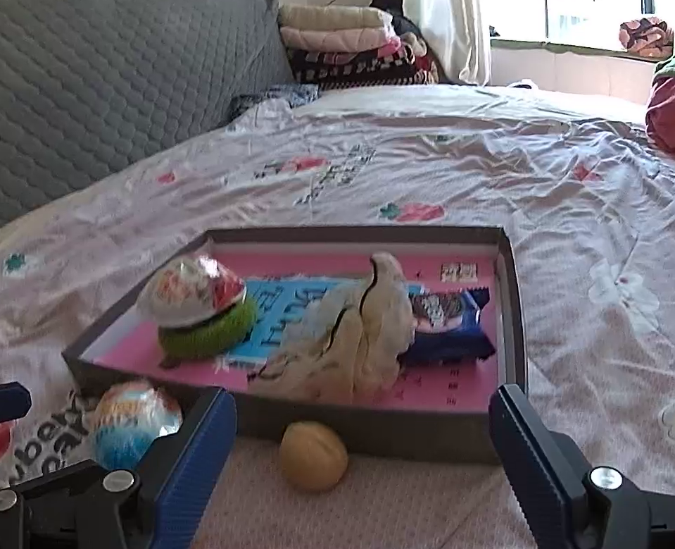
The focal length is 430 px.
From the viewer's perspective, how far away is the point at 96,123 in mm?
875

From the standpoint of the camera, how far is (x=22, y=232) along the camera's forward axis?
600 mm

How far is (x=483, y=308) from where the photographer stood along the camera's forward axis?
303mm

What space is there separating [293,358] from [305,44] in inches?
75.56

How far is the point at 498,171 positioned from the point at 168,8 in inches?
45.05

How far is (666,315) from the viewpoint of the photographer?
0.27 metres

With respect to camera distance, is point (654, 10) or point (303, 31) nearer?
point (303, 31)

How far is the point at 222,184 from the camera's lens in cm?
63.3

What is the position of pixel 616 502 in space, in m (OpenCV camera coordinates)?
(0.051, 0.042, 0.059)

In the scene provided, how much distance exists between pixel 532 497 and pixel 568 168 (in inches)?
23.88

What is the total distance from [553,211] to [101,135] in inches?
38.01

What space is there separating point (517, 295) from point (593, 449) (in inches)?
4.45

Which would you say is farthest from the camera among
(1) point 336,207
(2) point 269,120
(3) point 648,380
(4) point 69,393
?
(2) point 269,120

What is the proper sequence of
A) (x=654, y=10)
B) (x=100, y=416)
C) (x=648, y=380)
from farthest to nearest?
1. (x=654, y=10)
2. (x=648, y=380)
3. (x=100, y=416)

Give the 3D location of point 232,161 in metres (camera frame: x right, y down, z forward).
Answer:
(-0.193, -0.205, 0.756)

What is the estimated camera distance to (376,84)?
1.86 meters

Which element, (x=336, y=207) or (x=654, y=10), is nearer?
(x=336, y=207)

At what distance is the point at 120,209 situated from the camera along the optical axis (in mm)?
610

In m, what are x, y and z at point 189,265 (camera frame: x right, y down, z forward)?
(-0.103, -0.006, 0.291)

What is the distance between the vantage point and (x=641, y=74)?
2.11 m

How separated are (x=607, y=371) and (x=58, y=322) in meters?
0.47

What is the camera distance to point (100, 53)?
0.86 m

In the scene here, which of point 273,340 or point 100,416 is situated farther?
point 273,340
